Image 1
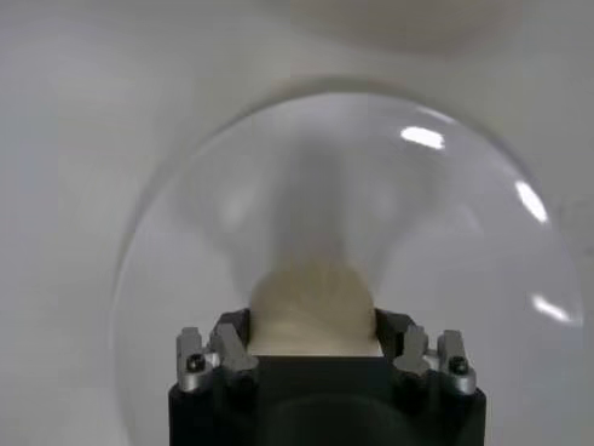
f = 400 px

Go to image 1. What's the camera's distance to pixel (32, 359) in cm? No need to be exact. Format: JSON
{"result_cm": 26}

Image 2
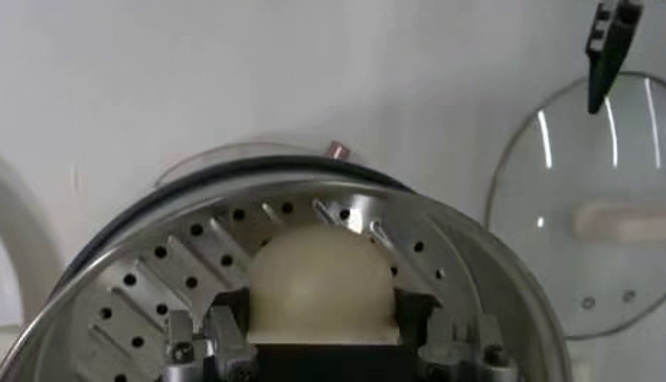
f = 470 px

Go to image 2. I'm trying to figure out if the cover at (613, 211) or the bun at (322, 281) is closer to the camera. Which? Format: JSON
{"result": "bun"}

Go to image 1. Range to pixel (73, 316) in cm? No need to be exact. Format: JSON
{"result_cm": 27}

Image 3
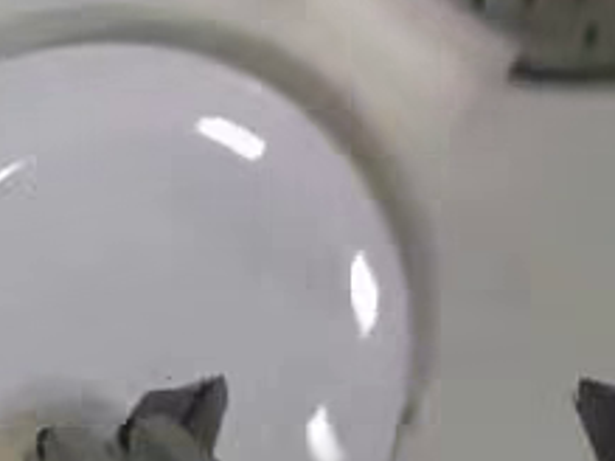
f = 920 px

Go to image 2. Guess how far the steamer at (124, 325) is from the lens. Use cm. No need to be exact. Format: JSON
{"result_cm": 25}

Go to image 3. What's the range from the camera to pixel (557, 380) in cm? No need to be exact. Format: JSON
{"result_cm": 55}

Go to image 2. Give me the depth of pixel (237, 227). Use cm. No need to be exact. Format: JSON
{"result_cm": 26}

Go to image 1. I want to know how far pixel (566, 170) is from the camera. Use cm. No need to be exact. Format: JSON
{"result_cm": 31}

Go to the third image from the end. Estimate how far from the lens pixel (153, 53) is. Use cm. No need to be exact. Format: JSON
{"result_cm": 28}

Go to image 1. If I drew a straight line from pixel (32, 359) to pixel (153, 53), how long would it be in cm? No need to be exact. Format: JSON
{"result_cm": 23}

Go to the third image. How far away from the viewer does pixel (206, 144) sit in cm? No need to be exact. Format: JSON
{"result_cm": 49}

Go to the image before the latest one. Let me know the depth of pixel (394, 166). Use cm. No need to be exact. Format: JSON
{"result_cm": 44}

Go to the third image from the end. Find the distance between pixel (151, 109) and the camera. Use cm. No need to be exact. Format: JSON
{"result_cm": 28}

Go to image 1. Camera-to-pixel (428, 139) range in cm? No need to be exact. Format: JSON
{"result_cm": 27}

